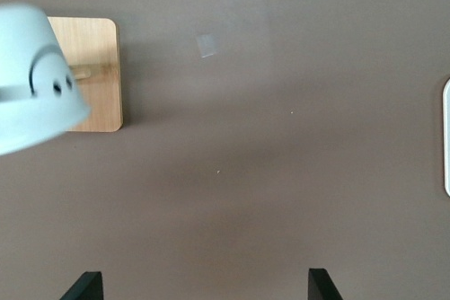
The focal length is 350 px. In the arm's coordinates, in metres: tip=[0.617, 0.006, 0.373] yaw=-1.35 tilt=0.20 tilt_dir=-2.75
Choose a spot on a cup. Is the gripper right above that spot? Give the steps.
Cup: pixel (3, 48)
Spot straight below the gripper: (213, 118)
Offset right in the image ≈ -0.119 m
Offset up in the image ≈ 0.108 m
Image right, in the arm's axes = (cos(yaw), sin(yaw)) = (cos(-1.35), sin(-1.35)) = (0.219, -0.976)
Image up, in the arm's axes = (-sin(yaw), cos(yaw)) = (0.976, 0.219)
Move = offset right · image right + offset up · image up = -0.119 · (0.219, -0.976) + 0.108 · (0.976, 0.219) = (0.079, 0.140) m
Goal = tip + move = (0.617, 0.006) + (0.079, 0.140) = (0.696, 0.146) m
Length of the move = √(0.079² + 0.140²) = 0.161 m
Lined up (within 0.02 m)? 0.161 ≥ 0.02, so no
